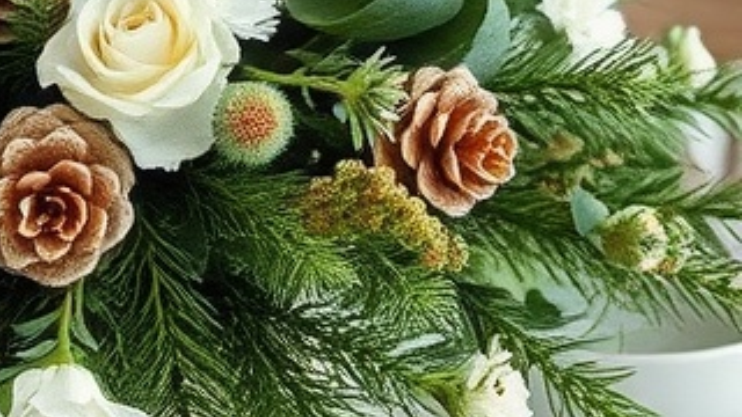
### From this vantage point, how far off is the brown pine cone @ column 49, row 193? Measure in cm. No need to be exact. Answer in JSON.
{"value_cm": 109}

